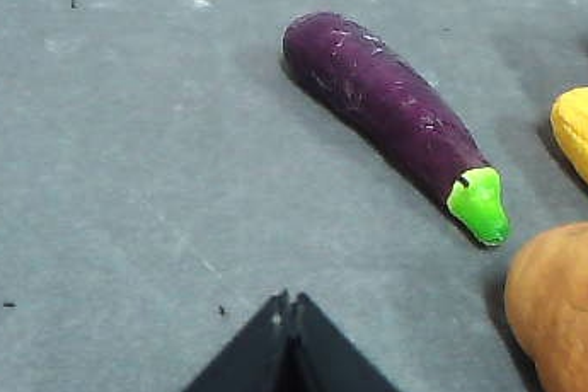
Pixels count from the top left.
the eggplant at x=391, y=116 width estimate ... 4 centimetres
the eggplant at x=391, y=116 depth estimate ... 35 centimetres
